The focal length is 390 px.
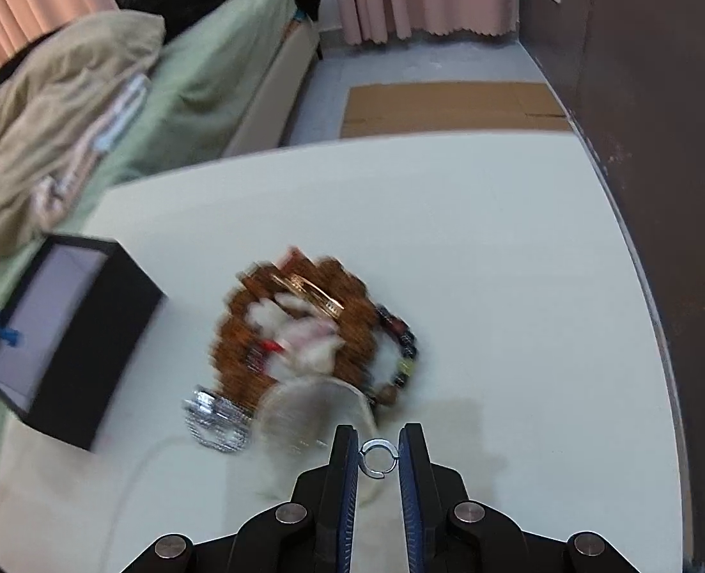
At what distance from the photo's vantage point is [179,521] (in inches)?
6.22

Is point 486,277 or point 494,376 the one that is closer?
point 494,376

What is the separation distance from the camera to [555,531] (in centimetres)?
12.4

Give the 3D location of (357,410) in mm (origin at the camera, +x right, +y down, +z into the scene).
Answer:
(2, 51, 157)

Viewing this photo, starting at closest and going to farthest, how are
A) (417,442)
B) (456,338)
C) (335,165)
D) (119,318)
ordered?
(417,442)
(456,338)
(119,318)
(335,165)

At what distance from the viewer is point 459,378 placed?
0.573 feet

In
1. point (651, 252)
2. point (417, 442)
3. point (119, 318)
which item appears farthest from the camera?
point (651, 252)

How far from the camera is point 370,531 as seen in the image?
14.2cm

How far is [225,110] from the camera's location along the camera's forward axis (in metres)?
0.669

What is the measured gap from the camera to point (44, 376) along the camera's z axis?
0.162 metres

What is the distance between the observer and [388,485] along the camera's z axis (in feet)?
0.503

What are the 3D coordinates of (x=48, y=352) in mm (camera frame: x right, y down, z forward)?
(-167, 29, 166)

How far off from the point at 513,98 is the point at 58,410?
4.310ft

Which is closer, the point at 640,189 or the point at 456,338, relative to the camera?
the point at 456,338

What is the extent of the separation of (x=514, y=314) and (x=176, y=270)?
21.9 cm

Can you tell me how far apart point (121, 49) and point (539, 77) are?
1278mm

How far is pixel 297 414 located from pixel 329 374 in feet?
0.071

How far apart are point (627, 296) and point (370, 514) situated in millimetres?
173

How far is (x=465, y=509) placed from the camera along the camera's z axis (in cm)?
7.3

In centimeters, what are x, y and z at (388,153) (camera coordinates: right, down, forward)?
(2.5, -10.0, 28.1)

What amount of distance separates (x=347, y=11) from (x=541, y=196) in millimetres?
1474

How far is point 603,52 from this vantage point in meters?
0.686
